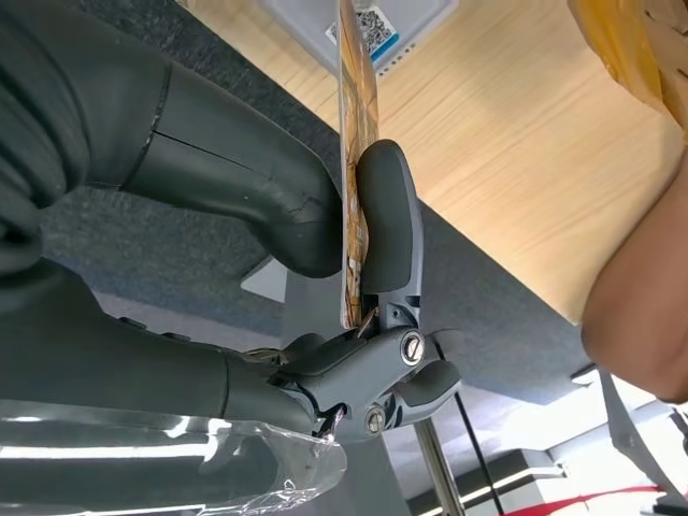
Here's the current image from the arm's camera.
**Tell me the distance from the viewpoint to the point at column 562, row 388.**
3.50 meters

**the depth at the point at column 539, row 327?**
2.47 meters

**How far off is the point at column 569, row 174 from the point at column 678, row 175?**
0.10 meters

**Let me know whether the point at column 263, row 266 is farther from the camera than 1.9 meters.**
no

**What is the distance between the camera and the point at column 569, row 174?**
0.34 meters

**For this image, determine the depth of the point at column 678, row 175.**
0.36 meters

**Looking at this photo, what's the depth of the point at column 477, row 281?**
1.92 meters

